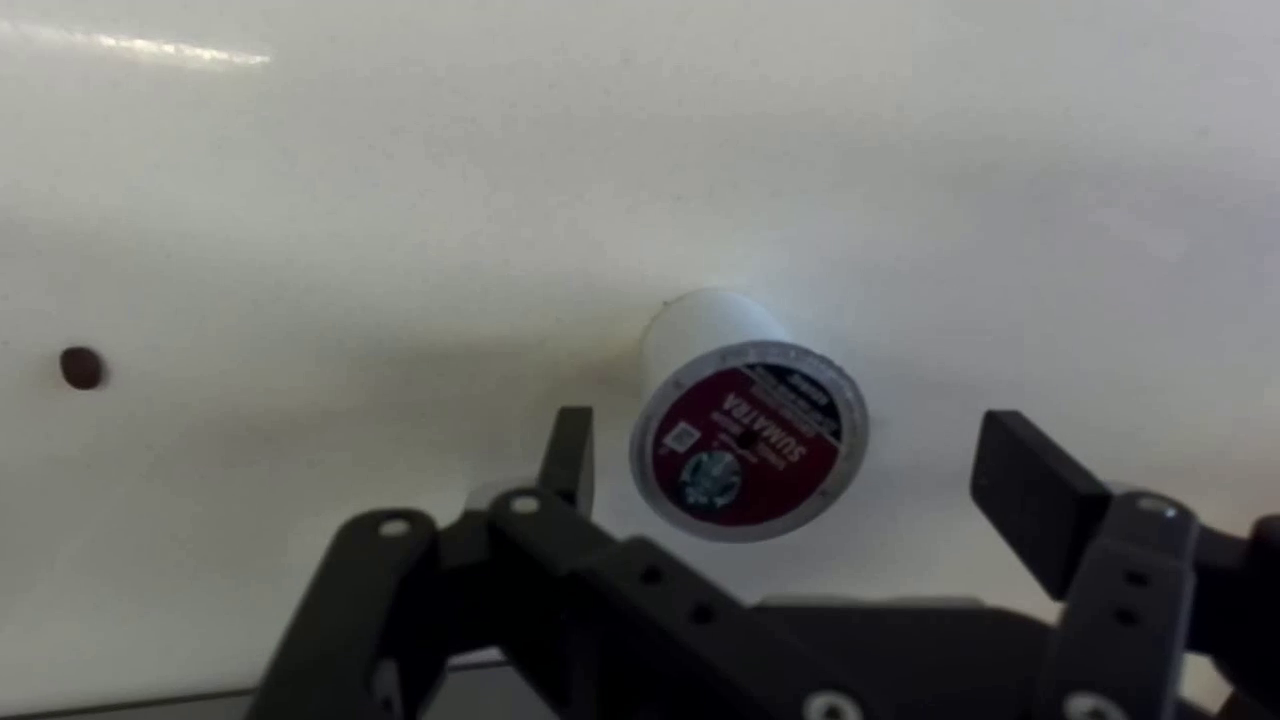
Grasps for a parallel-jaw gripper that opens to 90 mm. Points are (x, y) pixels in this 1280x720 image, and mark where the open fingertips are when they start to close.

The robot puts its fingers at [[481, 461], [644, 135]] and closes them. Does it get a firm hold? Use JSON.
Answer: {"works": false, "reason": "misses"}

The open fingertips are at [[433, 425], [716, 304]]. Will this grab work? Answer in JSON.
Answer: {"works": false, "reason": "finger_hits_object"}

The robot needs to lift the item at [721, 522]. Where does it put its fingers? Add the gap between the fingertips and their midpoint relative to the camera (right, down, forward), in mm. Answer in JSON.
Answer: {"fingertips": [[587, 438], [865, 323]], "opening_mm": 73, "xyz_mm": [19, 5, 178]}

